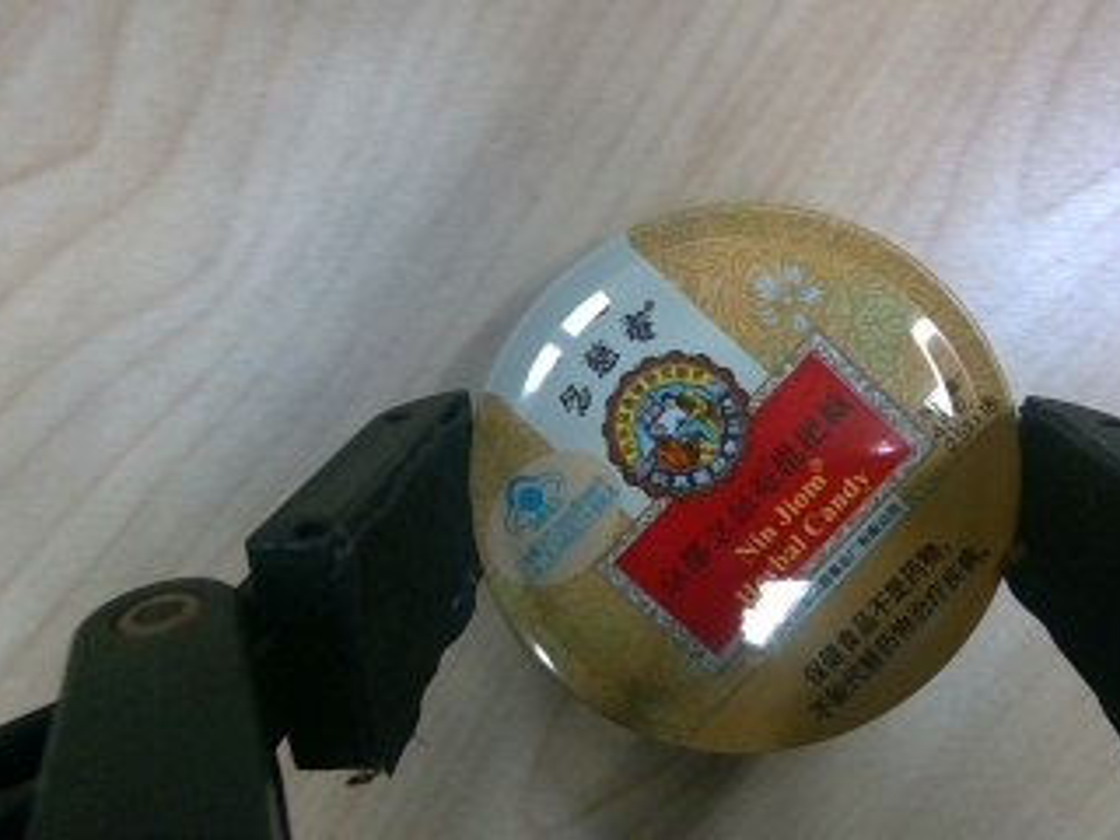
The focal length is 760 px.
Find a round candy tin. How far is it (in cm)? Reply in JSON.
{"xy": [747, 453], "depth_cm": 8.5}
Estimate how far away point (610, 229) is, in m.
0.12
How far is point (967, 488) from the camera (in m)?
0.09
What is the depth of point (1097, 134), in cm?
11.5
